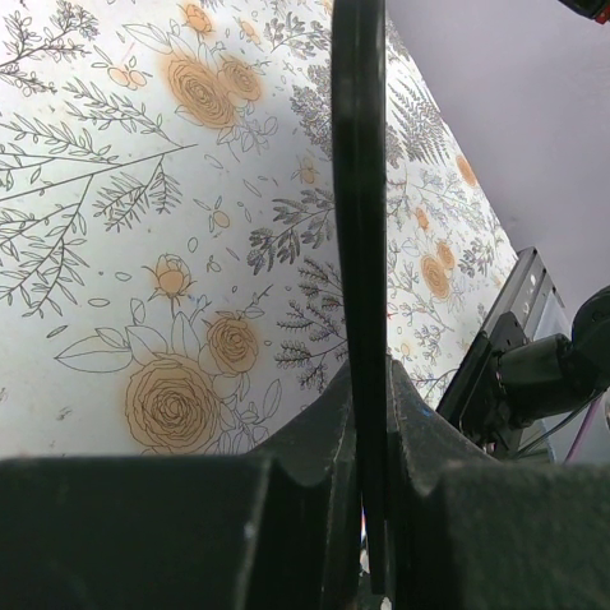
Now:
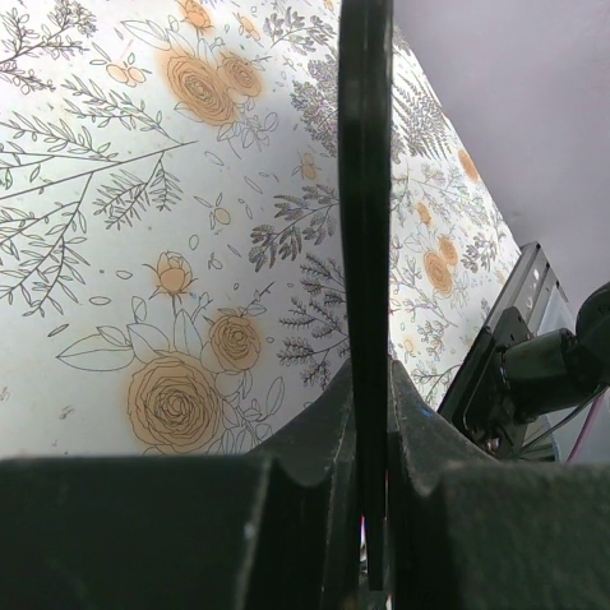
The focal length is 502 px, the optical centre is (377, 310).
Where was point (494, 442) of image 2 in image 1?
[490, 446]
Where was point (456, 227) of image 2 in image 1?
[453, 232]
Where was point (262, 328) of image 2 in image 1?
[260, 331]
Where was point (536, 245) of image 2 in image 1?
[533, 250]
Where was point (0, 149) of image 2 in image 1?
[1, 151]
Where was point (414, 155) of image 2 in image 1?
[412, 160]
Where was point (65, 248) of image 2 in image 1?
[65, 249]
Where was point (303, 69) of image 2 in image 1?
[302, 74]
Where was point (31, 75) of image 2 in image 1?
[33, 78]
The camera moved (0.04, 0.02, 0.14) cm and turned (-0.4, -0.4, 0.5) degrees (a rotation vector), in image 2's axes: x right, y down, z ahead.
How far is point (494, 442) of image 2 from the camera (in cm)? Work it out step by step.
Same point in image 1: (490, 446)
Lens distortion: small
Without the rotation = (490, 446) rotated by (0.4, 0.4, -0.5) degrees = (495, 441)
Disparity in x = 495 - 494 = 1 px, too small to triangulate
Estimated depth ≈ 37.2 cm
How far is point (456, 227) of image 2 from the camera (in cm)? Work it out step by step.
Same point in image 1: (453, 232)
Lens distortion: small
Without the rotation = (453, 232) rotated by (0.4, 0.4, -0.5) degrees = (456, 228)
Disparity in y = 228 - 227 = 1 px, too small to triangulate
Estimated depth ≈ 47.3 cm
